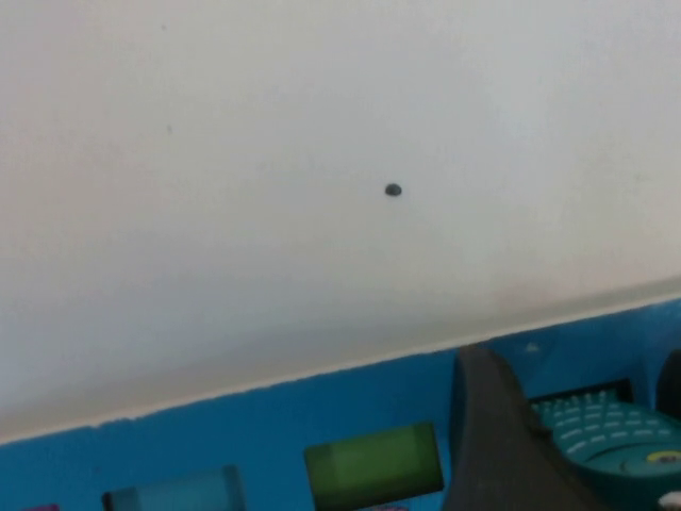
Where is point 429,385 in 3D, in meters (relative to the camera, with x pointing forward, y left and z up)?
(0.128, -0.017, -0.025)

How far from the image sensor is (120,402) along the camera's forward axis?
132 mm

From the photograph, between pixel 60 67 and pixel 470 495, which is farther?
pixel 60 67

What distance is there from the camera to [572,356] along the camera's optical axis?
127mm

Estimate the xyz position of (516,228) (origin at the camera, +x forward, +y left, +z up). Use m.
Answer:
(0.137, -0.037, 0.007)

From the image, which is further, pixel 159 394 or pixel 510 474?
pixel 159 394

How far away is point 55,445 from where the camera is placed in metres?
0.126

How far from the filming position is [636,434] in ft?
0.350

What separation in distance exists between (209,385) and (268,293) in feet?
0.074

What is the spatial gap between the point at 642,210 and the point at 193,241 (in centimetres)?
9.4

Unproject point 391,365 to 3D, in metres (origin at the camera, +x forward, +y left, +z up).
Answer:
(0.127, -0.010, -0.020)

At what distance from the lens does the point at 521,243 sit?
137mm

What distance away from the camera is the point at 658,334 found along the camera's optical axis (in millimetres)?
127

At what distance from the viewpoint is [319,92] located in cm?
13.3

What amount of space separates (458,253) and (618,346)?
3.6 centimetres

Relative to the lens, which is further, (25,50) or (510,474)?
(25,50)

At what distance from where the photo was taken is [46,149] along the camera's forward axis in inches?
5.15

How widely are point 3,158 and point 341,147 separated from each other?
6.7 cm

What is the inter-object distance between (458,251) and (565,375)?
0.032 m

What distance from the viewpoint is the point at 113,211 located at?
132 mm

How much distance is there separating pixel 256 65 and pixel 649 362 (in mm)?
98
